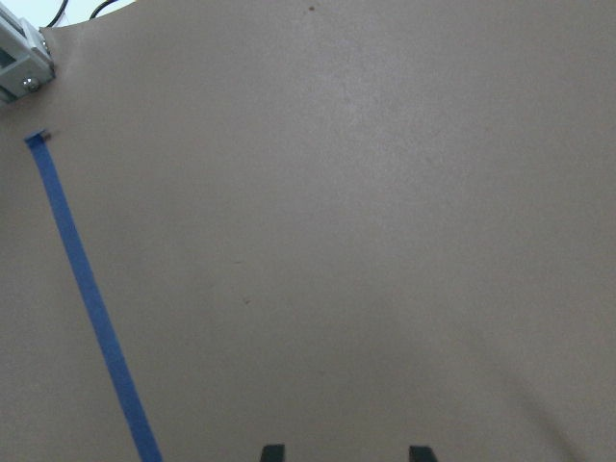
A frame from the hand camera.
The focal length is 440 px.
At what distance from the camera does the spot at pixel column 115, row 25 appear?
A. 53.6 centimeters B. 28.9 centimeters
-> B.
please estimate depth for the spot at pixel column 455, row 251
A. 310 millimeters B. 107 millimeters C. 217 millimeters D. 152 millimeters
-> C.
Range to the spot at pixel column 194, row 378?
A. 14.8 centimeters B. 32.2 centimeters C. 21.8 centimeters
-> C.
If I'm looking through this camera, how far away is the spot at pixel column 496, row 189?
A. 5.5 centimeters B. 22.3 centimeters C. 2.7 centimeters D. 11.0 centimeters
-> B.
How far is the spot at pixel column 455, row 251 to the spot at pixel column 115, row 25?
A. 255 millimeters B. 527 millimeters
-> A.
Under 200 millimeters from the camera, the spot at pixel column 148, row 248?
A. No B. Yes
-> A.
